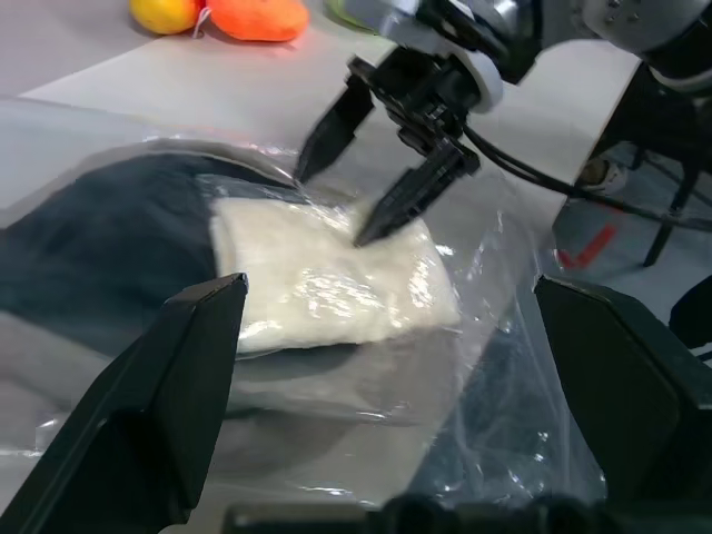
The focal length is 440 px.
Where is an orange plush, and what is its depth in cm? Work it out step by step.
Location: (243, 19)
Endpoints: (211, 20), (307, 20)
Apparent size = 307 − 211 = 96 px
Actual size ≈ 8.9 cm
Depth = focal length × actual size ÷ apparent size = 440 × 8.9 ÷ 96 = 40.8 cm
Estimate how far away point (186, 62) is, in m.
0.384
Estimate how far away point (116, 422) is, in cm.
5.8
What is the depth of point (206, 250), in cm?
21.5
